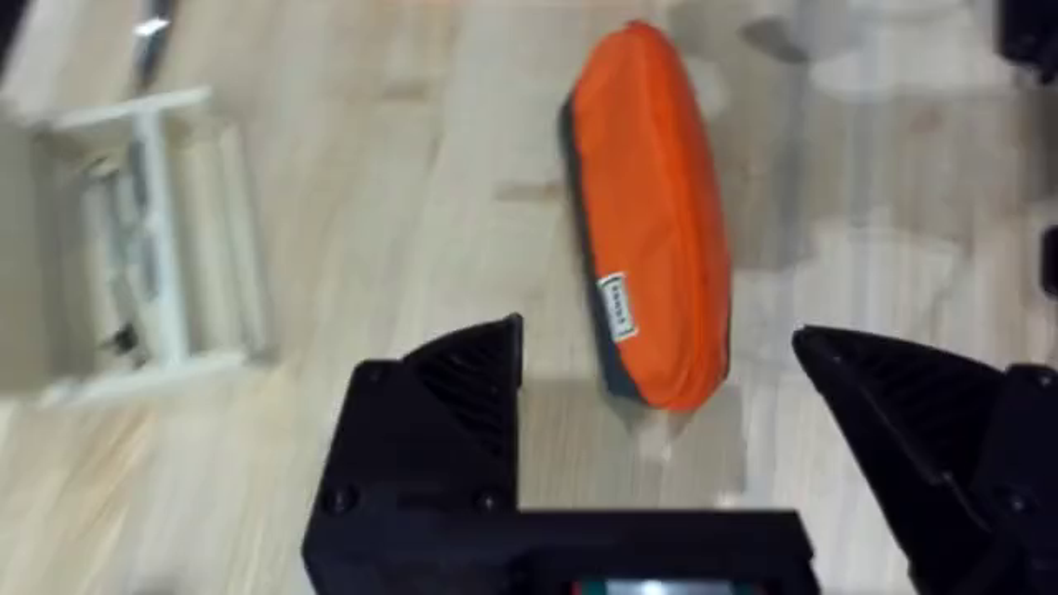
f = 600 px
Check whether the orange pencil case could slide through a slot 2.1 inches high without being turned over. No
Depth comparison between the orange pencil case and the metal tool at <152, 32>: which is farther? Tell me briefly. The metal tool.
